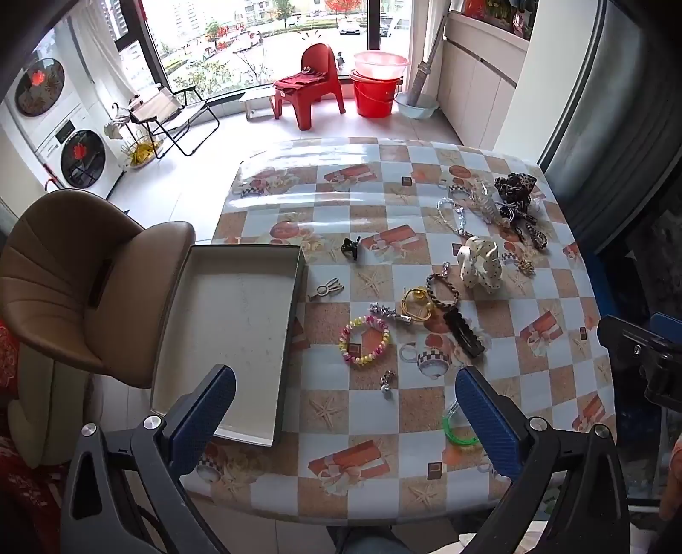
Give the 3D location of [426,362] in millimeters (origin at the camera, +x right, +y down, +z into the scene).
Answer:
(115, 98, 345)

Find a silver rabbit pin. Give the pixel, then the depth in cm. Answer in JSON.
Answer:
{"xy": [326, 290], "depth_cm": 39.5}

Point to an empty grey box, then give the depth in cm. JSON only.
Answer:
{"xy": [239, 337], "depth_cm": 36.6}

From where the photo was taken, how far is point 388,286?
0.396 meters

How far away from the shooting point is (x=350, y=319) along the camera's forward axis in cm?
37.6

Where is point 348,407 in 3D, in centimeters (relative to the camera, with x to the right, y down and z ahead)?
(0.6, 15.3, 32.5)

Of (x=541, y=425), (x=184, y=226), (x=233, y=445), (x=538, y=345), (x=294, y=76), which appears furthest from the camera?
(x=294, y=76)

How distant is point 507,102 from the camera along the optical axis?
0.728 meters

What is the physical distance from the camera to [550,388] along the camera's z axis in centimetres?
30.8

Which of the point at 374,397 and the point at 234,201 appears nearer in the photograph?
the point at 374,397

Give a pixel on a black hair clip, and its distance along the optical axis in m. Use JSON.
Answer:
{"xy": [463, 333], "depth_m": 0.356}

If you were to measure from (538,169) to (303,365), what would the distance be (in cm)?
74.6

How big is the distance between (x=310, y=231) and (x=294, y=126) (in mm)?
1548

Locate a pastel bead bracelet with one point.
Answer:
(365,341)

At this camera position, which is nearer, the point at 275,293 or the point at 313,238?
the point at 275,293

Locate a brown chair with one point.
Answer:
(81, 277)

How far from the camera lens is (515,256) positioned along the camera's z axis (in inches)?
16.15

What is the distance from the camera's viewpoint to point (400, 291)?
39.2 cm

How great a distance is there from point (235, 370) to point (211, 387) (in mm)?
286

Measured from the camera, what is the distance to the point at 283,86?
1.270m

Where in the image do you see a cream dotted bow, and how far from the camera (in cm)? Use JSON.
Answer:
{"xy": [480, 264], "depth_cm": 37.0}

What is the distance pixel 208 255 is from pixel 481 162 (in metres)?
0.618

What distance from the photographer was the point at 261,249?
0.402 m
